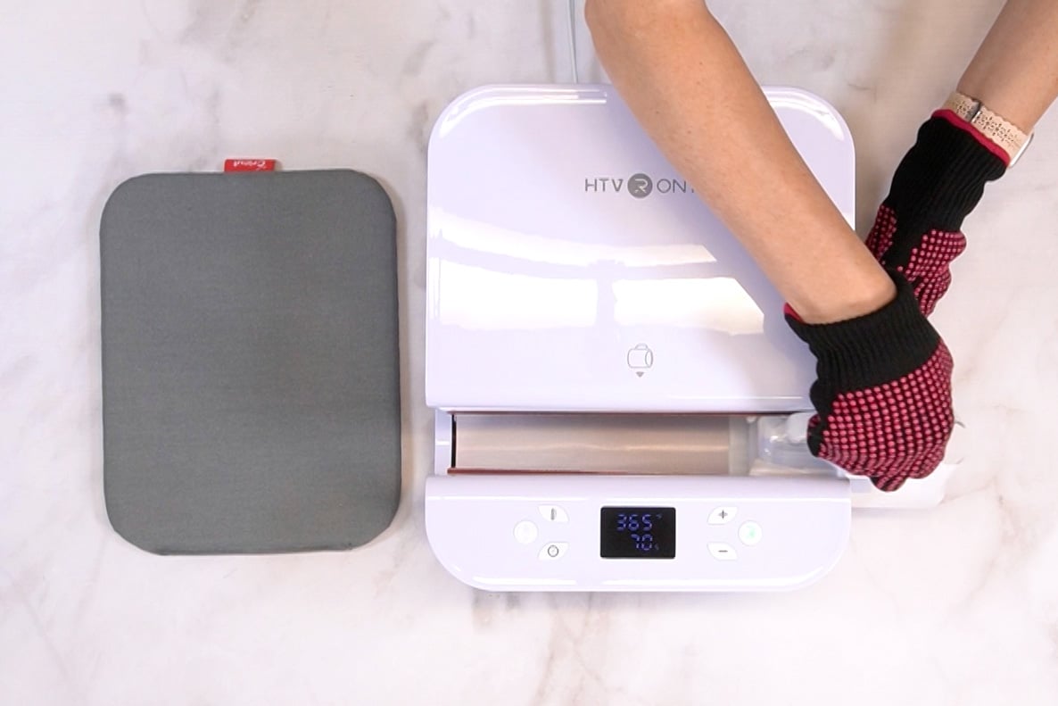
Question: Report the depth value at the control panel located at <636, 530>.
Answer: around 92.3 centimetres

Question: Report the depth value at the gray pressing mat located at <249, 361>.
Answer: around 99.5 centimetres

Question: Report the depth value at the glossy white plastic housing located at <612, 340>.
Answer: around 89.3 centimetres

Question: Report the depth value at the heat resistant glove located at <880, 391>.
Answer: around 85.2 centimetres

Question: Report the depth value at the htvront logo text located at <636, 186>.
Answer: around 90.5 centimetres

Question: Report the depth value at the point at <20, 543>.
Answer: around 101.6 centimetres

